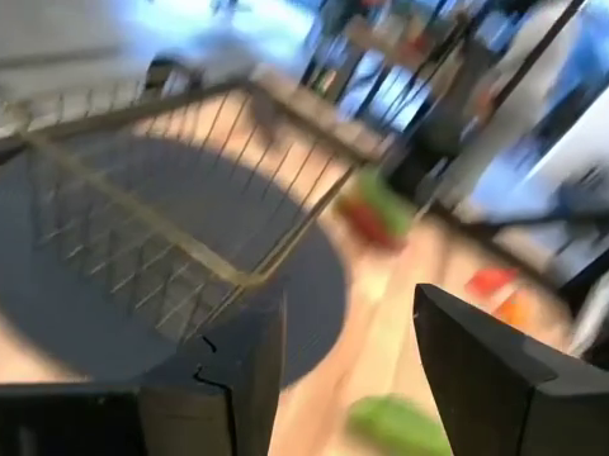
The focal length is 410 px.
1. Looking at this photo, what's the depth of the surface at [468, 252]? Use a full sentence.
Looking through the camera, the surface at [468, 252] is about 725 mm away.
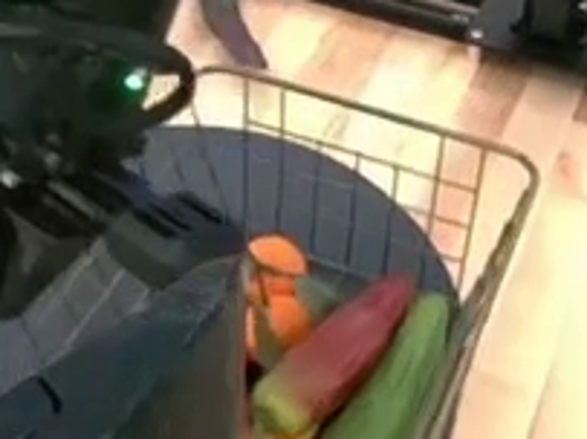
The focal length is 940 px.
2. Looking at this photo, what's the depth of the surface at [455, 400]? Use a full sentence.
Looking through the camera, the surface at [455, 400] is about 556 mm away.
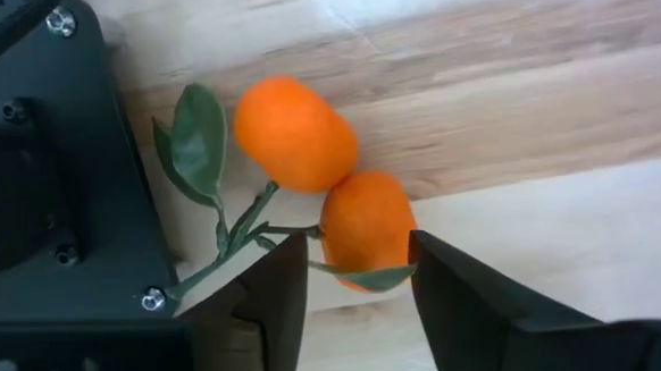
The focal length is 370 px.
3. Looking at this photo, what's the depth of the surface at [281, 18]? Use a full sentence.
Looking through the camera, the surface at [281, 18] is about 143 mm away.
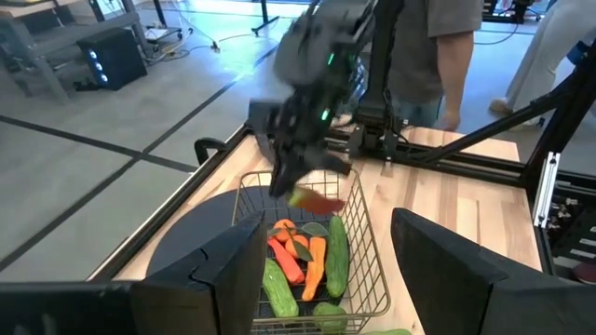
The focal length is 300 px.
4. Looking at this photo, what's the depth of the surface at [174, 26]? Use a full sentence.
Looking through the camera, the surface at [174, 26] is about 4456 mm away.
